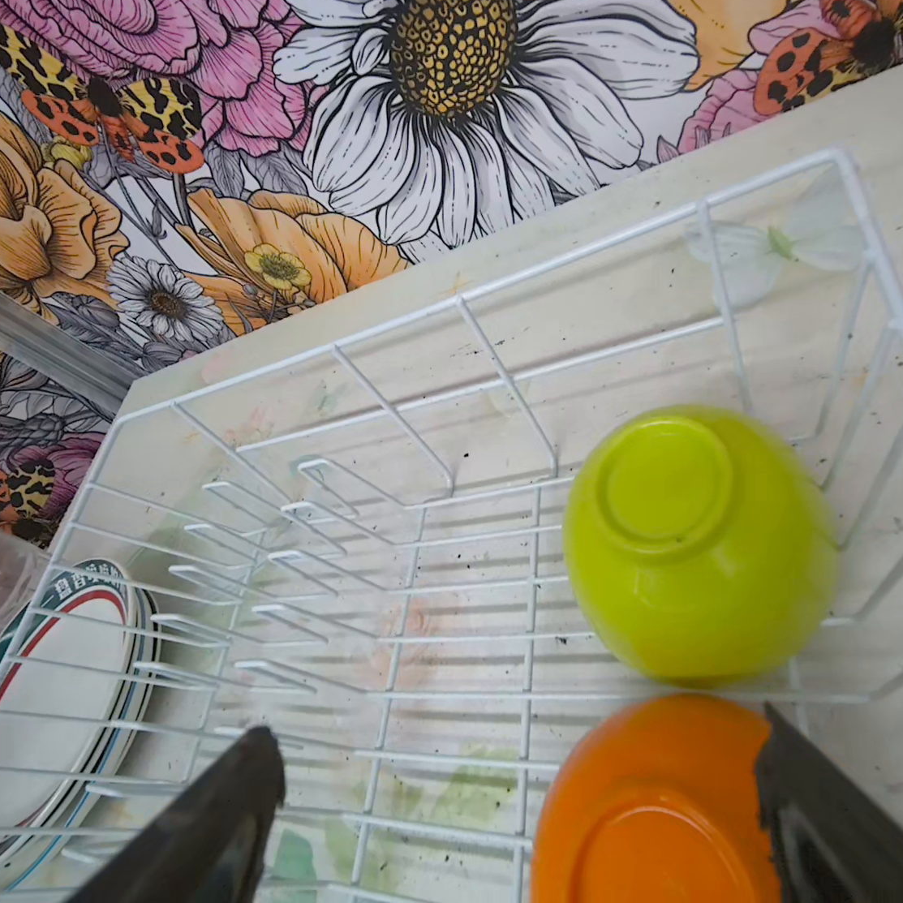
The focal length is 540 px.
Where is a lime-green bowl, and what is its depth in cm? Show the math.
Pixel: (698, 519)
Endpoints: (571, 576), (827, 511)
Size in the image = sqrt((827 - 571)**2 + (576 - 511)**2) = 264 px
Actual size ~ 9.6 cm
Depth = focal length * actual size / size in the image = 540 * 9.6 / 264 = 19.6 cm
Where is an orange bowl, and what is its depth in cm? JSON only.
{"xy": [649, 823], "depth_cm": 15.3}
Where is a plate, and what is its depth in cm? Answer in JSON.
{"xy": [10, 799], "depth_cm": 38.3}
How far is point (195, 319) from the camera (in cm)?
64.9
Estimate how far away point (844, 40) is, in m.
0.358
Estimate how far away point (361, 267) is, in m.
0.557
